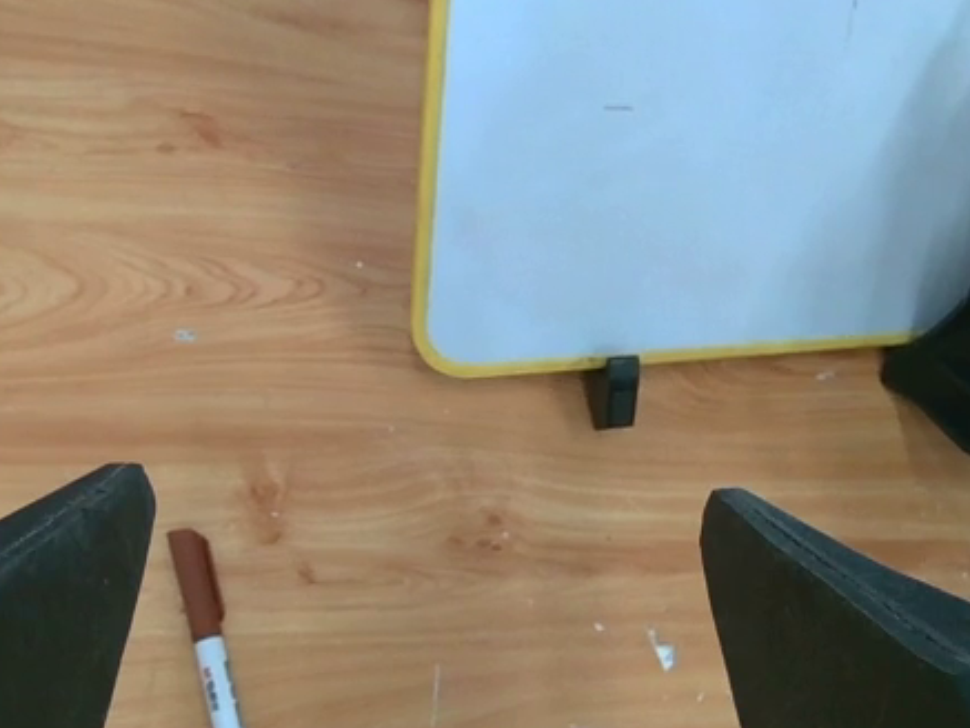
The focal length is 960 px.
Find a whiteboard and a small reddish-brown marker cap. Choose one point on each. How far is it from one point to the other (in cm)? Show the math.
Whiteboard: at (766, 27), depth ≈ 33.7 cm
Small reddish-brown marker cap: at (192, 553), depth ≈ 35.1 cm
Gap across the image ≈ 27.9 cm
Depth gap = 35.1 - 33.7 = 1.4 cm
Total distance = sqrt(gap across the image^2 + depth gap^2) = sqrt(27.9^2 + 1.4^2) = 27.9 cm
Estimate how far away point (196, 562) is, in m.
0.351
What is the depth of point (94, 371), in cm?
38.2
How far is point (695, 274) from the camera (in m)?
0.383
